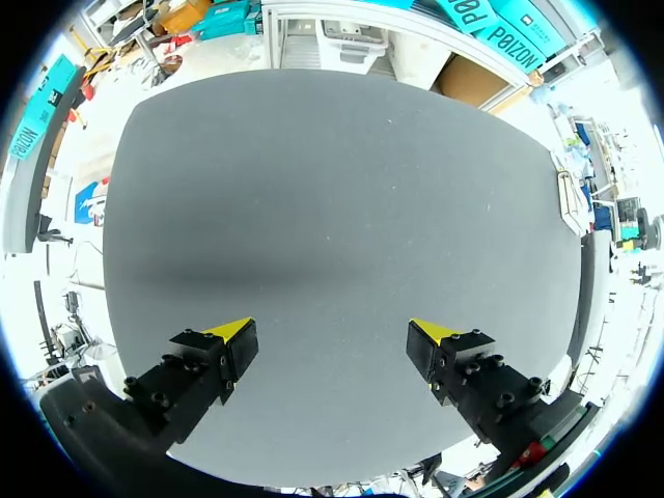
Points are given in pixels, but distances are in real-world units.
How far off is point (286, 237) from point (147, 201)?
Answer:
Approximately 19.2cm.
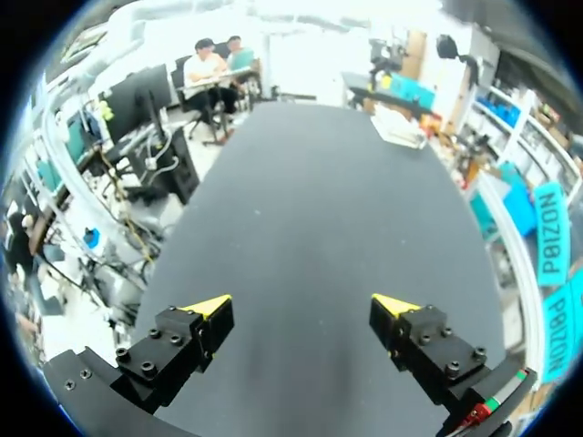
How far off is point (394, 381) from the bag at (399, 127)?
Answer:
Approximately 65.0cm.
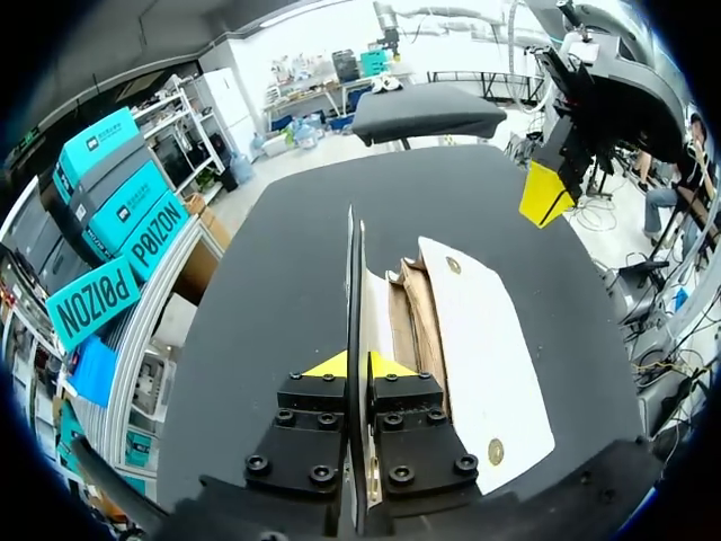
How far off is point (265, 285) from point (204, 100)?
Answer:
Approximately 439.3cm.
